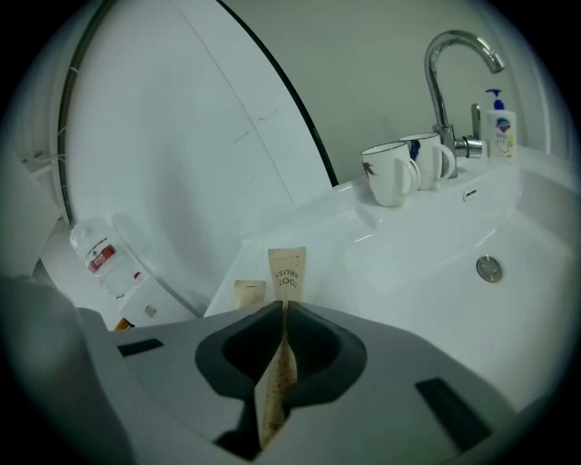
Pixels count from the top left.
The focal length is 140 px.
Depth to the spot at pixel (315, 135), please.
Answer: ~35.3 centimetres.
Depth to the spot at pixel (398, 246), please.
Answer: ~17.1 centimetres.
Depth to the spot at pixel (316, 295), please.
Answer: ~16.3 centimetres.
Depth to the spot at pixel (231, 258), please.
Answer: ~43.5 centimetres.
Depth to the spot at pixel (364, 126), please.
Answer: ~31.0 centimetres.
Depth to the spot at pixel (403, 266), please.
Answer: ~15.3 centimetres.
